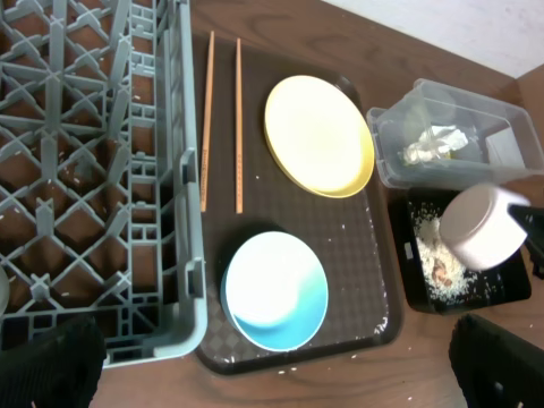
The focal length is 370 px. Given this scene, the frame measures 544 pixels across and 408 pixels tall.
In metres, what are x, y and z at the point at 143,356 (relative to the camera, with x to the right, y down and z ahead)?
(-0.090, 0.107, 0.258)

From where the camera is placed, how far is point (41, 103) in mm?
348

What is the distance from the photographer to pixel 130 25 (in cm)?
41.7

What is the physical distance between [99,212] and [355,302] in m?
0.323

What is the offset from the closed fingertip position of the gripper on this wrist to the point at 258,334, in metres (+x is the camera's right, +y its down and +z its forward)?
(-0.013, 0.104, 0.291)

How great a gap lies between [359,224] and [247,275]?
0.639 feet

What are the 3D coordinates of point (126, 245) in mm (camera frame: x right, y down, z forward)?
(-137, 39, 345)

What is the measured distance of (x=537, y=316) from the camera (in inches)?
26.57

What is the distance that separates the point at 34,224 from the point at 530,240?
52.6 cm

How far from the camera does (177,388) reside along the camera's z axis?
1.132ft

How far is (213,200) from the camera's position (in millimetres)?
418

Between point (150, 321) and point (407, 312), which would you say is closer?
point (150, 321)

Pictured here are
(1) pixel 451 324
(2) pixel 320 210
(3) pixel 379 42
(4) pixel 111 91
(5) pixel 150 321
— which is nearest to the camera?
(5) pixel 150 321

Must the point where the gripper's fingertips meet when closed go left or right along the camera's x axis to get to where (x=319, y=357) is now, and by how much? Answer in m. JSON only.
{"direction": "right", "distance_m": 0.055}

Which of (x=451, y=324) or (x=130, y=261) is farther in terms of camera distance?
(x=451, y=324)

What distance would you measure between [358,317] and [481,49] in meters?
0.699

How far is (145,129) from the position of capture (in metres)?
0.397

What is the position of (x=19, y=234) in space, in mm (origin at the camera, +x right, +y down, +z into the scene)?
(-217, 26, 314)

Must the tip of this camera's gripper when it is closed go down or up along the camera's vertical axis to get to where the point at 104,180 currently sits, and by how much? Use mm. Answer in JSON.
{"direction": "up", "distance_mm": 56}

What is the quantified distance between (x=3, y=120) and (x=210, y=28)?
0.281m

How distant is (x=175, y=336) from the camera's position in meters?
0.289

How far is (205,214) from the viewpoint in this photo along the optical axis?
0.408 m

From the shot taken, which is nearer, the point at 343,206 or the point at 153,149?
the point at 153,149

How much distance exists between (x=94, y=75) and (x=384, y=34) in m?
0.546

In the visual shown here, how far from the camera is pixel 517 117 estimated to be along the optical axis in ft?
2.246

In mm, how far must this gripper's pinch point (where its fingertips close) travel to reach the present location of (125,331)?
277

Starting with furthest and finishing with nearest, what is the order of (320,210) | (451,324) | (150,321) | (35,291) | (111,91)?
(451,324) > (320,210) > (111,91) > (150,321) > (35,291)
